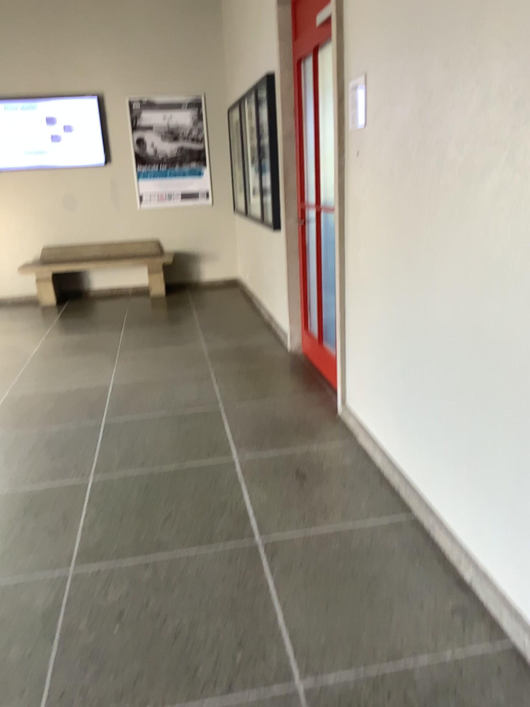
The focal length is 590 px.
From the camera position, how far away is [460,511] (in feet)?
6.58

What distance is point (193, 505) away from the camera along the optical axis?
2512 millimetres

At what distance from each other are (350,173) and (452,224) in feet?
3.30

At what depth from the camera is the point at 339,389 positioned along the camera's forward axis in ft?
10.6

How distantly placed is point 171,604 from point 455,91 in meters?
1.86

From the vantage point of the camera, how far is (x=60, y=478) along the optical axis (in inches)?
110

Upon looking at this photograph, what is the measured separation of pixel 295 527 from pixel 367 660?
69 centimetres

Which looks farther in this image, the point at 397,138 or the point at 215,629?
the point at 397,138

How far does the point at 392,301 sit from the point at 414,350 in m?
0.28

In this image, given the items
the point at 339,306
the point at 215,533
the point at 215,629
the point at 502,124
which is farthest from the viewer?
the point at 339,306

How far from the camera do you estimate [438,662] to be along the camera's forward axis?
1.65m

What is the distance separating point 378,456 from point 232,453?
0.73m

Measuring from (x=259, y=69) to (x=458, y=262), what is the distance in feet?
10.4

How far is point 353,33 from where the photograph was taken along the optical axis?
2551 mm

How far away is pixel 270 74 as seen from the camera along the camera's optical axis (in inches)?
161

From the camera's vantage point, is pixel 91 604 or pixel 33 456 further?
pixel 33 456

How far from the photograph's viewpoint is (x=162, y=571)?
2104 millimetres

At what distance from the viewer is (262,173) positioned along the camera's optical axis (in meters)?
4.70

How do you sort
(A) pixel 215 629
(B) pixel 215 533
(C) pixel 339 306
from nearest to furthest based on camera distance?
(A) pixel 215 629 → (B) pixel 215 533 → (C) pixel 339 306

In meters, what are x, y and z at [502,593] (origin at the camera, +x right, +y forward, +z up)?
(0.71, 1.75, -0.72)

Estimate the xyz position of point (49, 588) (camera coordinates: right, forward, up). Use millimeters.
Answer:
(-760, 2059, -832)

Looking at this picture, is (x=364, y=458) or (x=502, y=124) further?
(x=364, y=458)

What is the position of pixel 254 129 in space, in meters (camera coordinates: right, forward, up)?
(-0.10, 4.78, 1.81)
